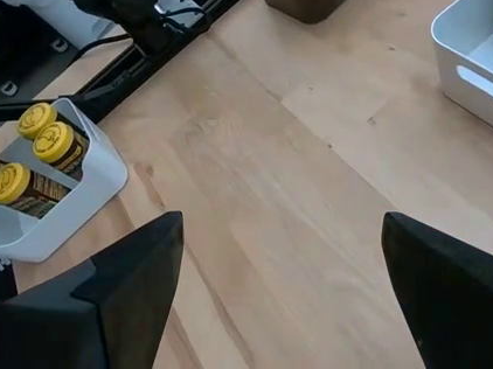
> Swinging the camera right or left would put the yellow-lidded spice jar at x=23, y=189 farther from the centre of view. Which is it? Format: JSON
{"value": "right"}
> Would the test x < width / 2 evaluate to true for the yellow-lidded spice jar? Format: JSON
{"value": "yes"}
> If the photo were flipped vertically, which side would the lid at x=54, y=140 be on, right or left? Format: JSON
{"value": "left"}
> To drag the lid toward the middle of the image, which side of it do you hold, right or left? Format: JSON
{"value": "right"}
